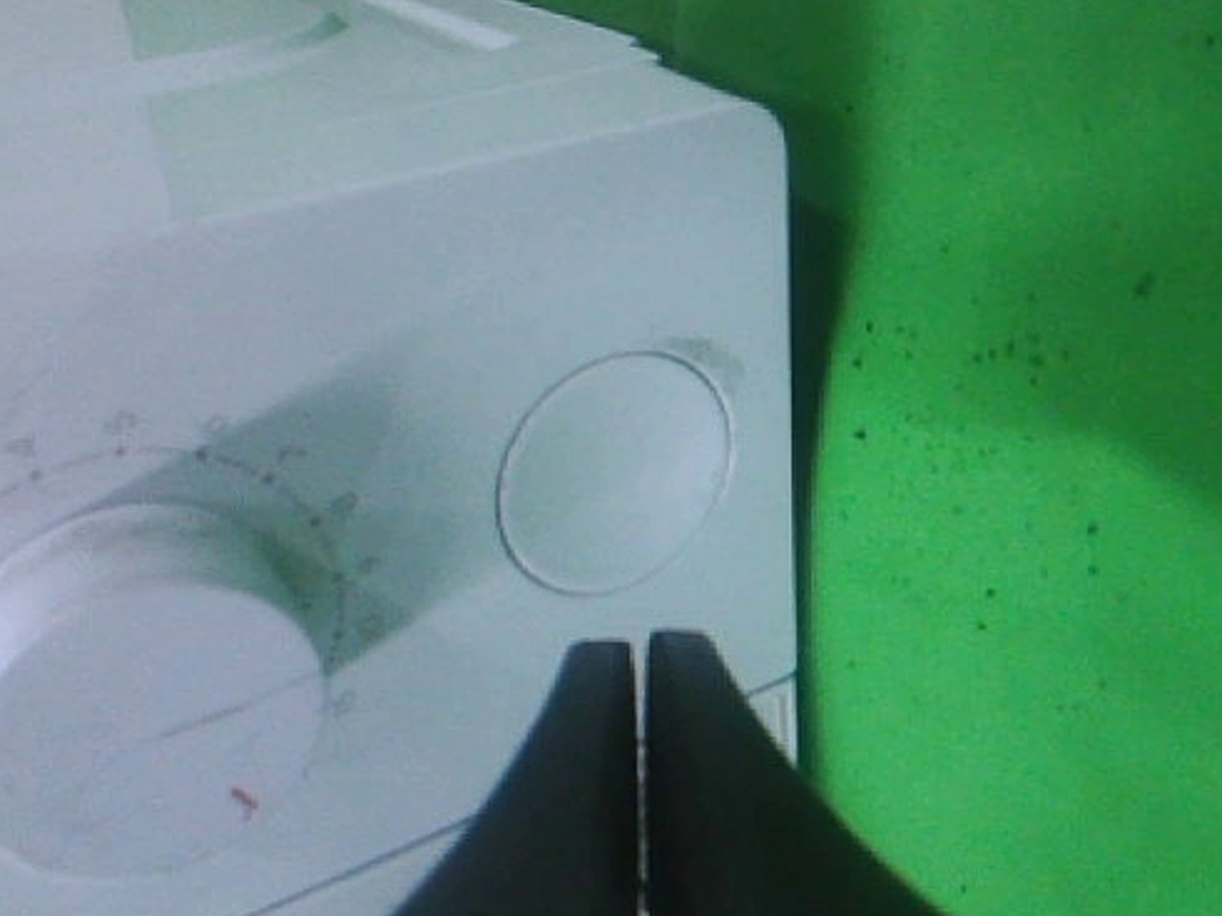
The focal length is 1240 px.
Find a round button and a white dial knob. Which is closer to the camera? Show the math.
Round button: at (618, 461), depth ≈ 16.1 cm
White dial knob: at (138, 705), depth ≈ 12.8 cm
Depths: 12.8 < 16.1
Closer: white dial knob
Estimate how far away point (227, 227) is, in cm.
13.0
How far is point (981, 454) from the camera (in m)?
0.161
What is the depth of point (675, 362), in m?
0.159
